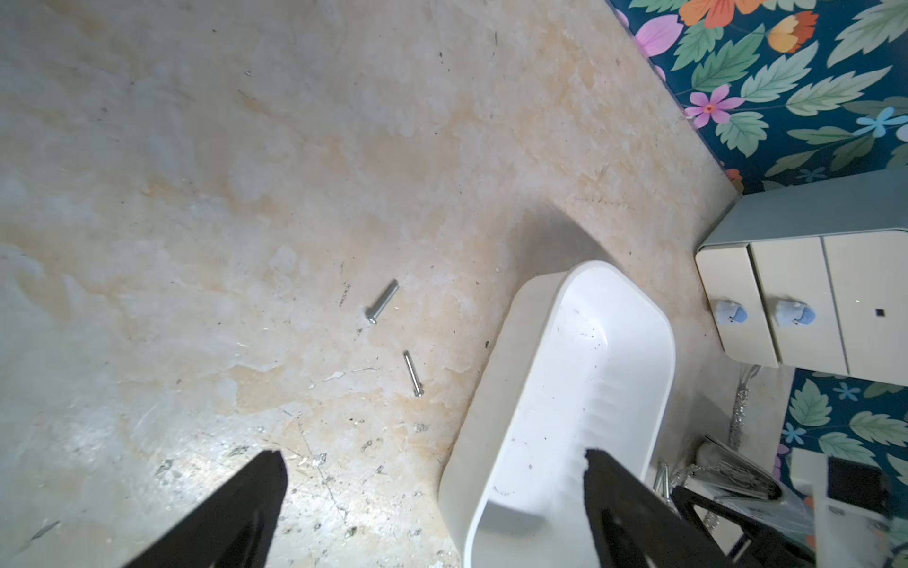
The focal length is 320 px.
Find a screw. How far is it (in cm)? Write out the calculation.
Location: (376, 308)
Endpoints: (368, 320), (395, 279)
Size in pixels = sqrt((395 - 368)^2 + (320 - 279)^2) = 49 px
True size ≈ 3.4 cm
Distance from the camera = focal length * true size / size in pixels = 320 * 3.4 / 49 = 22.2 cm
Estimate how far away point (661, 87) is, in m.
0.395
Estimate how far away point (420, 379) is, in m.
0.250
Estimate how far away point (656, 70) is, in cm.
39.6
